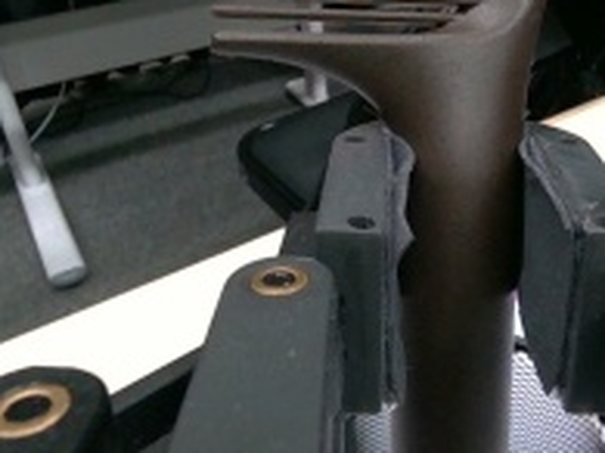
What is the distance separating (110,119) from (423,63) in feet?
6.415

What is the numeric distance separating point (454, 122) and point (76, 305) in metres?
1.368

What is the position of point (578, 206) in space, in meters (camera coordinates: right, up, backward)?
(0.035, 0.002, -0.080)

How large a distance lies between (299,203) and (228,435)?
32.45 inches

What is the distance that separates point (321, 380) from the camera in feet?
0.203

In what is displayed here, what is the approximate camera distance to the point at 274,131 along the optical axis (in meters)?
0.999

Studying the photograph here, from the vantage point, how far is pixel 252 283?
2.99 inches

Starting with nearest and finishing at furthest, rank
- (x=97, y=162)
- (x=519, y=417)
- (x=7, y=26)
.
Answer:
(x=519, y=417)
(x=7, y=26)
(x=97, y=162)

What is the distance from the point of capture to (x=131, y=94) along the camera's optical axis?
81.70 inches

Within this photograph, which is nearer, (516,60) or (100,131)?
(516,60)

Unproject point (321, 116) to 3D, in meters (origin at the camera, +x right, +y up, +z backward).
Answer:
(0.031, 0.168, -1.022)

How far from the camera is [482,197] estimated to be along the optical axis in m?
0.099

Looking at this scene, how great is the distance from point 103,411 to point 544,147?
6.9cm

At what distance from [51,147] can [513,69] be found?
1.888 m

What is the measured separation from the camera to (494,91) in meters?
0.097

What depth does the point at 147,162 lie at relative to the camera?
1.771 metres

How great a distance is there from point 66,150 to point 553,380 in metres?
1.875

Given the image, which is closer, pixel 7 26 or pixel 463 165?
pixel 463 165

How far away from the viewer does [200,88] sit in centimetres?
207.9

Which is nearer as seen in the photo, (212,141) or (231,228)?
(231,228)

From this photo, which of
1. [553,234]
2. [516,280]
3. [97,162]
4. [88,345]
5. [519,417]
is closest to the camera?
[553,234]

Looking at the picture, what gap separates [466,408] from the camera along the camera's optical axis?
0.110m

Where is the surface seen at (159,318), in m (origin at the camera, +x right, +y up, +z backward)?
(-0.082, -0.053, -0.421)
